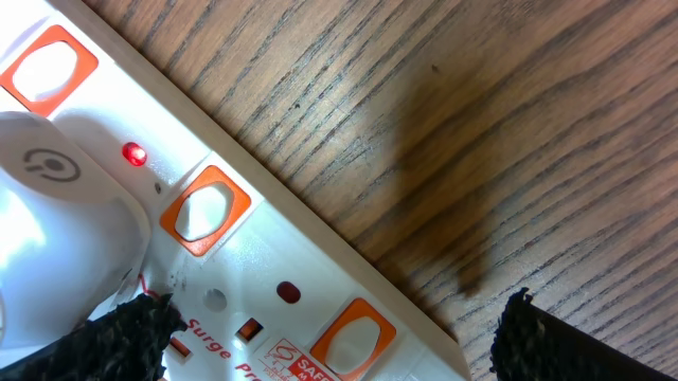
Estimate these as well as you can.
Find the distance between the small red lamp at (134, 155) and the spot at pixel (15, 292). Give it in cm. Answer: Taking depth into account, the small red lamp at (134, 155) and the spot at pixel (15, 292) are 4.0 cm apart.
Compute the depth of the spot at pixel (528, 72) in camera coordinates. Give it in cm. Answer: The spot at pixel (528, 72) sits 9.3 cm from the camera.
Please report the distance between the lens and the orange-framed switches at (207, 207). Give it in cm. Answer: The depth of the orange-framed switches at (207, 207) is 9.0 cm.
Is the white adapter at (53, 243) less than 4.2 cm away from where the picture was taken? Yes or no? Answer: no
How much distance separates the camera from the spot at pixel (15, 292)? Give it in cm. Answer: In camera coordinates, the spot at pixel (15, 292) has a depth of 6.0 cm.
